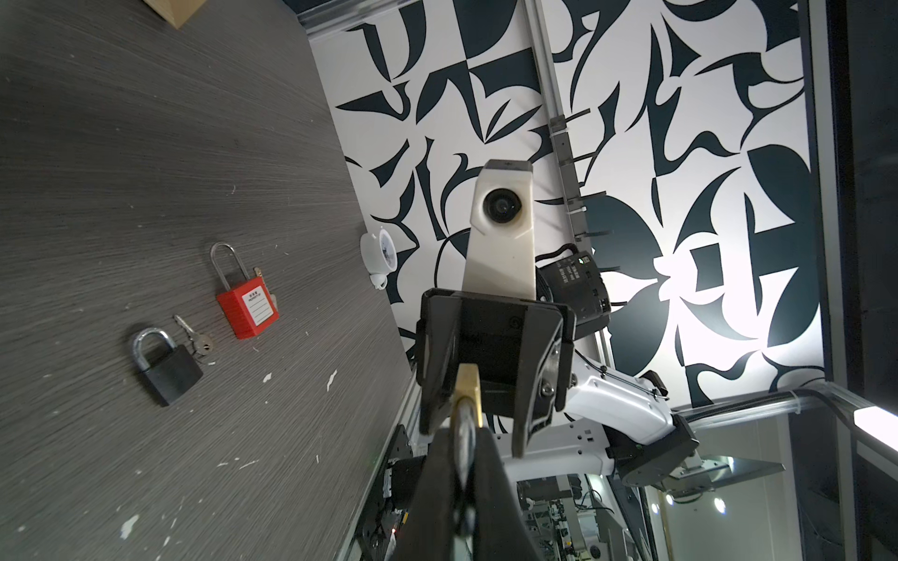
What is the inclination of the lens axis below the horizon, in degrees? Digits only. 10
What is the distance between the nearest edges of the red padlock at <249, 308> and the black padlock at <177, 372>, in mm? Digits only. 54
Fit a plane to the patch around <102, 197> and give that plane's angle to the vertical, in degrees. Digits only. 90
